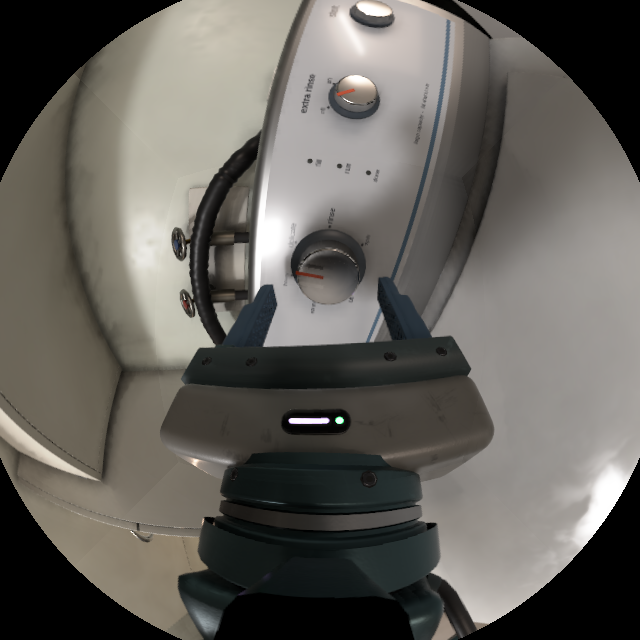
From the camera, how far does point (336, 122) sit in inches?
4.45

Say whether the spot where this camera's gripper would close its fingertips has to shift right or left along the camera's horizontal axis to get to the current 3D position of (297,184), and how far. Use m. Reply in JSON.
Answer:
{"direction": "left", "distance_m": 0.023}

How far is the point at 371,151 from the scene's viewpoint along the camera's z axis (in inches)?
4.99

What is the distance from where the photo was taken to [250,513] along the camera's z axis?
2.9cm

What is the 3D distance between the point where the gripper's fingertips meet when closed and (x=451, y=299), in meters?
0.126

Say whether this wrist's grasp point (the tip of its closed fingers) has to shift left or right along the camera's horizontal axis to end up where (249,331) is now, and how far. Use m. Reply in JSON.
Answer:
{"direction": "left", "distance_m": 0.044}

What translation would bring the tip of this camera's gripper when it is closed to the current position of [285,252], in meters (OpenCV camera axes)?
(-0.036, -0.039, 0.021)

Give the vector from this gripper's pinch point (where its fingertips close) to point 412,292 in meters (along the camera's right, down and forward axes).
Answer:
(0.092, -0.006, 0.042)

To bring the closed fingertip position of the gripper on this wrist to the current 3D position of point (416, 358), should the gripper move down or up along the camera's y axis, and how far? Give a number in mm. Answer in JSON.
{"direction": "down", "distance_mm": 36}

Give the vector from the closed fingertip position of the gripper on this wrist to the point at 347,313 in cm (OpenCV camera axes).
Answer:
(2.4, 1.6, 5.8)

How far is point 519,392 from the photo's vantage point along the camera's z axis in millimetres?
109

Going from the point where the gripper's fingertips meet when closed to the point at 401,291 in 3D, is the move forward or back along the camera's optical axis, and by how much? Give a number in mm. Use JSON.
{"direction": "forward", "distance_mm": 41}

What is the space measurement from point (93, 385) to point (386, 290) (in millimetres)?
546

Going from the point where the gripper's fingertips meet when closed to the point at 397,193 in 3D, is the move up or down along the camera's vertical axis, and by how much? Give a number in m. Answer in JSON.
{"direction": "up", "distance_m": 0.084}

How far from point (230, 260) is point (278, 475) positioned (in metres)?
0.363

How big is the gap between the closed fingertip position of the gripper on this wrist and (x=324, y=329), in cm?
7.9

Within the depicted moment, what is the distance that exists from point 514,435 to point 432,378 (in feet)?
0.520

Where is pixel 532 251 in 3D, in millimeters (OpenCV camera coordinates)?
(161, -52, 94)

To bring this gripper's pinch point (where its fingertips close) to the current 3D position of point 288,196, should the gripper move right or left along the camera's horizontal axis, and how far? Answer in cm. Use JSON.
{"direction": "left", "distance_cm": 3.1}

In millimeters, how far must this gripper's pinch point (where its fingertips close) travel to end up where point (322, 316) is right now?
64
